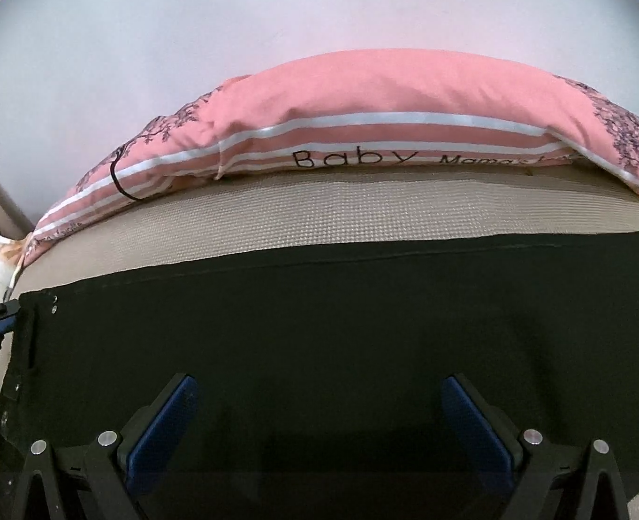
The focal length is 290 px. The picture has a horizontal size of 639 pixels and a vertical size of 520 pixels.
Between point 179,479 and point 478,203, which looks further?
point 478,203

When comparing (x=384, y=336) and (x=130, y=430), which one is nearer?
(x=130, y=430)

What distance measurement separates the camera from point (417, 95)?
0.169 meters

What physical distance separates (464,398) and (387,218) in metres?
0.129

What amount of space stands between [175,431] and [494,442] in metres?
0.104

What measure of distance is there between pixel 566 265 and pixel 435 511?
0.522 ft

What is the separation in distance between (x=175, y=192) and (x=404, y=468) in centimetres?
30.0

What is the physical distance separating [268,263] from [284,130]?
0.098 metres

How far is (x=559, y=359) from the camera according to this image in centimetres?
10.4

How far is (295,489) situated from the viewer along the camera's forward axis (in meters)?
0.095

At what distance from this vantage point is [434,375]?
11.8 centimetres

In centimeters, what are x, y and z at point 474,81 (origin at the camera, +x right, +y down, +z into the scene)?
(11.0, -13.3, 16.0)

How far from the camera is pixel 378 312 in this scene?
0.145 meters

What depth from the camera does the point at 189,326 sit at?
0.531 ft

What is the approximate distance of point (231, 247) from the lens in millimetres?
199

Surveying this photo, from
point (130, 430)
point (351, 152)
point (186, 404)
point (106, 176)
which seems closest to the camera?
point (130, 430)

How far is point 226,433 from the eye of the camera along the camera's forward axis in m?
0.116

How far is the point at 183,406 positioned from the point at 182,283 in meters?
0.112

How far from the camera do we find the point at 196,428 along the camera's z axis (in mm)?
119

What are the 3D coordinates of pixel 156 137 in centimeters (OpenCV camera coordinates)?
(-14.9, -11.7, 22.3)

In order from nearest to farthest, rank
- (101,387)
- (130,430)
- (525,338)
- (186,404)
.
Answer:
(130,430)
(186,404)
(525,338)
(101,387)

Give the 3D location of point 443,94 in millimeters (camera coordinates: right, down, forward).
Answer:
(84, -117, 165)

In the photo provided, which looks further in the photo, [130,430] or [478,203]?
[478,203]
